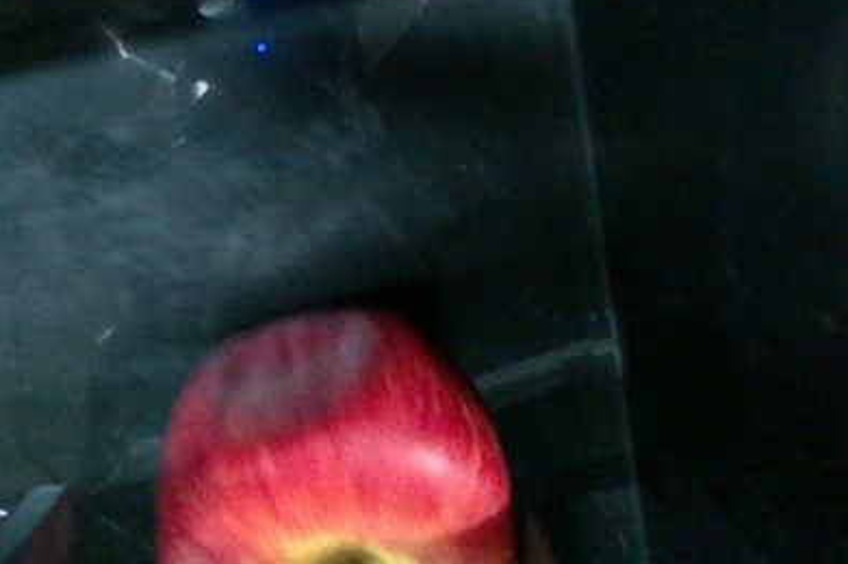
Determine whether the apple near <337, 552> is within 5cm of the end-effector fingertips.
Yep.
